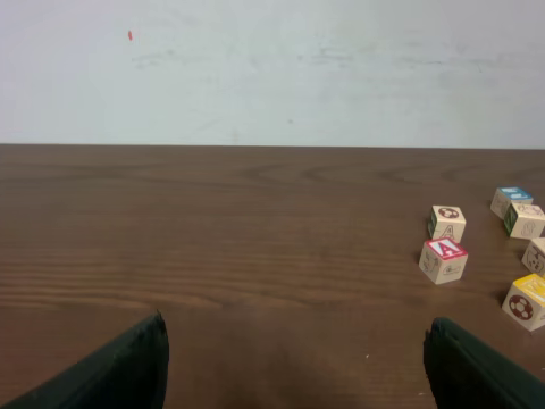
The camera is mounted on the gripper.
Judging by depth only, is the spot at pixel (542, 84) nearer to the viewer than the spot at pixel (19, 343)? No
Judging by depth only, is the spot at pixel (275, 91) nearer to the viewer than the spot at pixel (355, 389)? No
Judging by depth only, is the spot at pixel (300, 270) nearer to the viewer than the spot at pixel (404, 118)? Yes
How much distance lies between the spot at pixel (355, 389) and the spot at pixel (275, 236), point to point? 184 millimeters
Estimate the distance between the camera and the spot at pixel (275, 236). 402 millimeters
